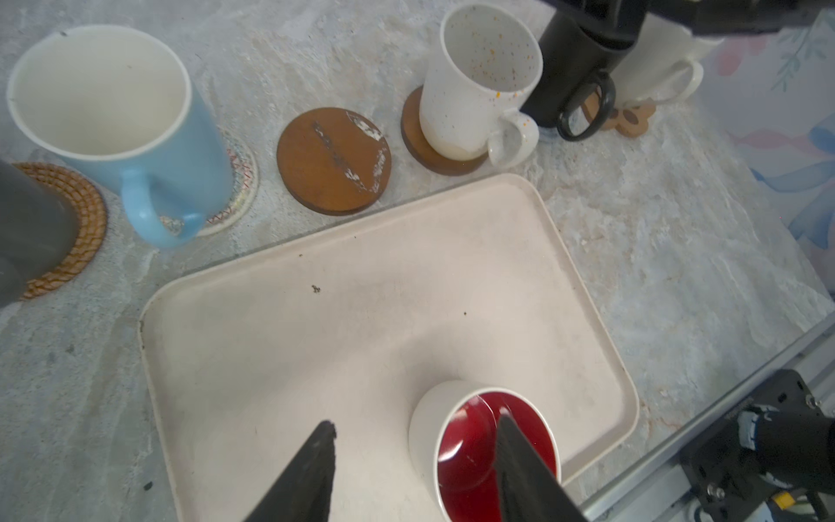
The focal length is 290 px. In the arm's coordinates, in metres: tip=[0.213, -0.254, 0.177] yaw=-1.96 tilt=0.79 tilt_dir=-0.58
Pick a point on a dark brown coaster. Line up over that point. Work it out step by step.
Dark brown coaster: at (332, 155)
Spot straight below the gripper: (370, 395)
Gap right in the image ≈ -0.047 m
Gap up in the image ≈ 0.207 m
Image right, in the arm's axes = (cos(yaw), sin(yaw)) = (cos(-1.96), sin(-1.96)) = (-0.379, -0.925)
Image up, in the arm's axes = (-sin(yaw), cos(yaw)) = (0.925, -0.379)
Move = gap right × image right + gap up × image up = -0.047 × (-0.379, -0.925) + 0.207 × (0.925, -0.379) = (0.209, -0.035) m
Goal = tip + move = (0.213, -0.254) + (0.209, -0.035) = (0.422, -0.289) m
Length of the move = √(0.209² + (-0.035)²) = 0.212 m
Lined up before moving (within 0.02 m)? 0.212 ≥ 0.02, so no
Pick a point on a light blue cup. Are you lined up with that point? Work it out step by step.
Light blue cup: at (102, 98)
Spot straight below the gripper: (370, 395)
Gap right in the image ≈ -0.185 m
Gap up in the image ≈ 0.177 m
Image right, in the arm's axes = (cos(yaw), sin(yaw)) = (cos(-1.96), sin(-1.96)) = (-0.379, -0.925)
Image up, in the arm's axes = (-sin(yaw), cos(yaw)) = (0.925, -0.379)
Move = gap right × image right + gap up × image up = -0.185 × (-0.379, -0.925) + 0.177 × (0.925, -0.379) = (0.234, 0.104) m
Goal = tip + move = (0.213, -0.254) + (0.234, 0.104) = (0.447, -0.150) m
Length of the move = √(0.234² + 0.104²) = 0.256 m
Lined up (within 0.02 m)? 0.256 ≥ 0.02, so no
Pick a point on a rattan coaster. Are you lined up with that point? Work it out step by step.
Rattan coaster: at (85, 247)
Spot straight below the gripper: (370, 395)
Gap right in the image ≈ -0.229 m
Gap up in the image ≈ 0.107 m
Image right, in the arm's axes = (cos(yaw), sin(yaw)) = (cos(-1.96), sin(-1.96)) = (-0.379, -0.925)
Image up, in the arm's axes = (-sin(yaw), cos(yaw)) = (0.925, -0.379)
Move = gap right × image right + gap up × image up = -0.229 × (-0.379, -0.925) + 0.107 × (0.925, -0.379) = (0.186, 0.171) m
Goal = tip + move = (0.213, -0.254) + (0.186, 0.171) = (0.399, -0.083) m
Length of the move = √(0.186² + 0.171²) = 0.253 m
Lined up (within 0.02 m)? 0.253 ≥ 0.02, so no
